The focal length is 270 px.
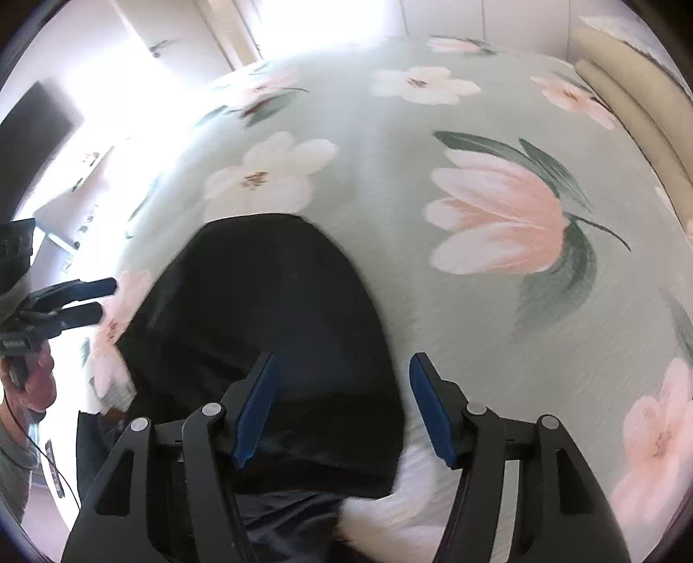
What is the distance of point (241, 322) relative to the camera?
0.620ft

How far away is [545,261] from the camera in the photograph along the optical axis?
0.555ft

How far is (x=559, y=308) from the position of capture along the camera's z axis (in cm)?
15.2

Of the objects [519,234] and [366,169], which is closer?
[519,234]

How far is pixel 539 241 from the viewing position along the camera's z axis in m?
0.177

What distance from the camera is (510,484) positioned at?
115 mm

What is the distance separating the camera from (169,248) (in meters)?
0.283

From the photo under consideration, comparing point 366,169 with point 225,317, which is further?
point 366,169

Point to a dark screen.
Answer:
[34, 125]

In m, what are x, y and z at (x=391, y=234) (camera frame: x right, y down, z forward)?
(0.038, -0.044, 0.212)

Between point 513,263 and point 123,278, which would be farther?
point 123,278

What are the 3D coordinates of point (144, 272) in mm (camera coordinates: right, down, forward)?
(-264, -22, 281)

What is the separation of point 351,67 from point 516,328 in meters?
0.540

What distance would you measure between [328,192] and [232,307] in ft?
0.461

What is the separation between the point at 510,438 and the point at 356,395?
10.6cm

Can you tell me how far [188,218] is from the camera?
0.976 ft

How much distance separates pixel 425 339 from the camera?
0.172 m

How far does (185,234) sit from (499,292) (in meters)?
0.335
